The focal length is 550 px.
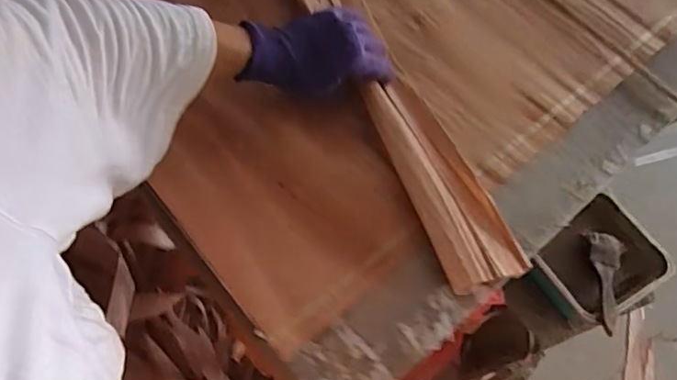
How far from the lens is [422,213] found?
524 millimetres

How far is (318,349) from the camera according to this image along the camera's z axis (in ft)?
1.536

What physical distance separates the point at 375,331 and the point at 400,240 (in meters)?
0.088

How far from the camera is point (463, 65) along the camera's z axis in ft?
2.085

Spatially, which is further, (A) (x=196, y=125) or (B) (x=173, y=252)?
(B) (x=173, y=252)

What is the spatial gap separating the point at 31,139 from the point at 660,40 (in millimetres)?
744

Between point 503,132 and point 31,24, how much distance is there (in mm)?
460

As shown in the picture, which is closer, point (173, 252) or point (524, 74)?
point (524, 74)

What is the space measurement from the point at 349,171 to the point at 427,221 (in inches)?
3.58

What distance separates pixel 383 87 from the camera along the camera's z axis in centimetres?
55.8

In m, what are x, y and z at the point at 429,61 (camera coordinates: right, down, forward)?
(0.101, -0.147, 0.639)

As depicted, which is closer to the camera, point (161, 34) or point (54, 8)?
point (54, 8)

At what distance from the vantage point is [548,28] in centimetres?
69.8

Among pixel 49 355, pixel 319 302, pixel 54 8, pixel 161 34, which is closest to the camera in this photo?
pixel 49 355

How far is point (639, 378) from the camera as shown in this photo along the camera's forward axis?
4.815 feet

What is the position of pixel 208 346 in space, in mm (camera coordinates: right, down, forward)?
(-294, 354, 1220)

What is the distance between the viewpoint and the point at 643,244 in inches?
34.22

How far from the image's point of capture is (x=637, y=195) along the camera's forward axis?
166.4 cm

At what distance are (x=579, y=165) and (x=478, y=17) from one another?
20.6 centimetres

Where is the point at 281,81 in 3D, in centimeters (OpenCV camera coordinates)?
(-5.3, -10.0, 49.8)

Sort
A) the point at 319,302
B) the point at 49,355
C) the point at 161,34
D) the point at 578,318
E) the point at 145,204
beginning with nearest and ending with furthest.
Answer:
the point at 49,355 → the point at 161,34 → the point at 319,302 → the point at 578,318 → the point at 145,204

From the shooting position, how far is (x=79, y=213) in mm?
333

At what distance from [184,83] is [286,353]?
0.793 ft
